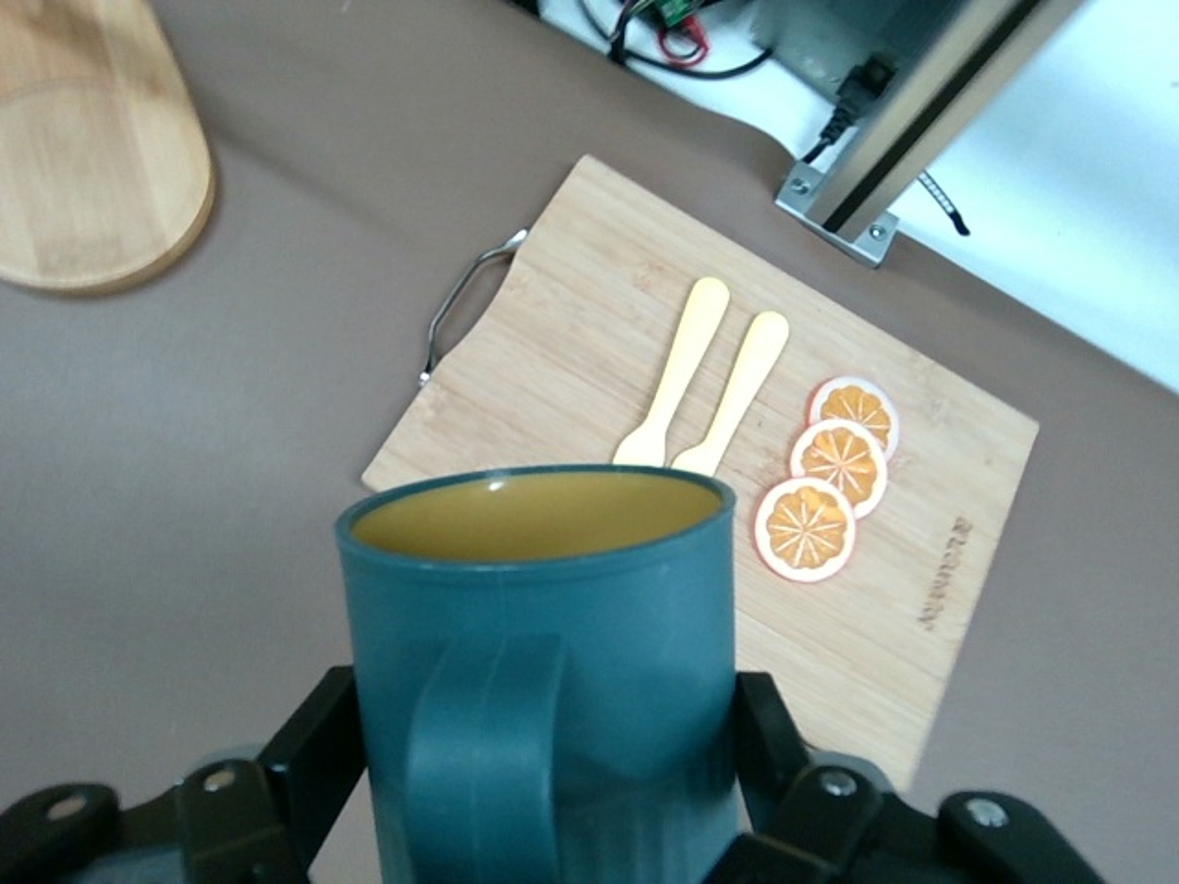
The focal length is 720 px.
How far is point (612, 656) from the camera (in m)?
0.12
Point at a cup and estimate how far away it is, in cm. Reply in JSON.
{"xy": [542, 608], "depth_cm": 11.1}
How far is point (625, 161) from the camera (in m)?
0.46
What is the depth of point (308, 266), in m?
0.41
